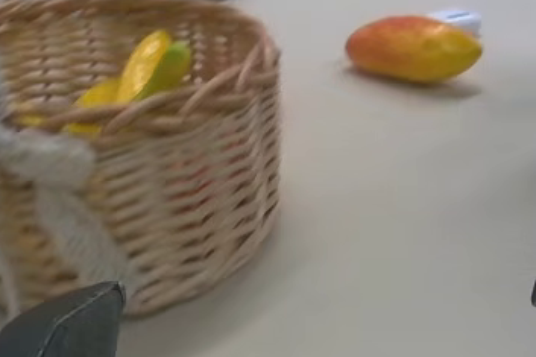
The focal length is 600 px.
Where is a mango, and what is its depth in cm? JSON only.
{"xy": [419, 49], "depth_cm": 47.7}
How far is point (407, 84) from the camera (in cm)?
51.7
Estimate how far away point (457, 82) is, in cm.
51.5
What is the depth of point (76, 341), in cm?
8.0
